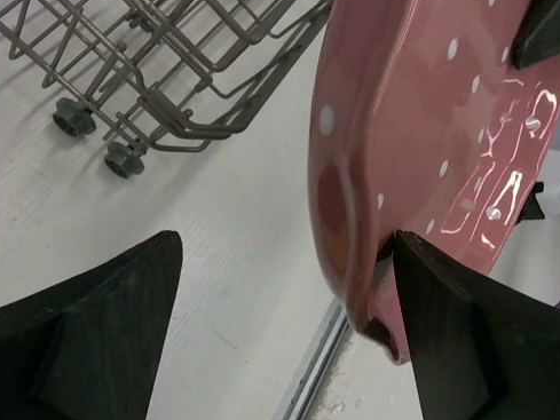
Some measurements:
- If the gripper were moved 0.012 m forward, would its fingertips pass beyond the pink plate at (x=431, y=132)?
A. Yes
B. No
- B.
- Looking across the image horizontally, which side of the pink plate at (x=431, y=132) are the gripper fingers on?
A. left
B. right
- A.
